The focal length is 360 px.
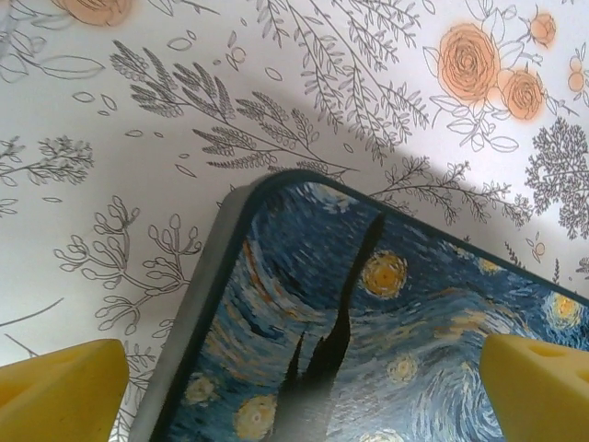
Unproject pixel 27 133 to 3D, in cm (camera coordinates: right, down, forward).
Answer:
(-9.9, -3.2, 13.0)

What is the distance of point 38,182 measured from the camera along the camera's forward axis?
13.2cm

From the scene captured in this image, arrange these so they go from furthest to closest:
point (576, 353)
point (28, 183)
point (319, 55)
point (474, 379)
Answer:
point (319, 55) → point (28, 183) → point (474, 379) → point (576, 353)

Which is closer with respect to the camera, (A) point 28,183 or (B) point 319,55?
(A) point 28,183

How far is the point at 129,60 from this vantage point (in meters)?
0.138

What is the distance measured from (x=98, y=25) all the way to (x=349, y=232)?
4.94 inches

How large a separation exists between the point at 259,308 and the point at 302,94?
0.109 metres

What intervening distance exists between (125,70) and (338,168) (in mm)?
97

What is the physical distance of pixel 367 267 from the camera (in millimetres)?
92

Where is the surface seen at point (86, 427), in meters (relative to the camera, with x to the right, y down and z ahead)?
(-0.046, 0.045, 0.077)

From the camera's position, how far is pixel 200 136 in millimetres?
148

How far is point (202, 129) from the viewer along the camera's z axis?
0.149m

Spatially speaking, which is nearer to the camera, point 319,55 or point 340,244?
point 340,244

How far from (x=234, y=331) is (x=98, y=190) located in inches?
3.54

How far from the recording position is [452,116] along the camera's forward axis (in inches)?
7.34

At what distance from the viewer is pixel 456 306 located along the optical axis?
103mm

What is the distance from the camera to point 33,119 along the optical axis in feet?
0.426

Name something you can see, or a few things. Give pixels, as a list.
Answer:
- painted box (386, 350)
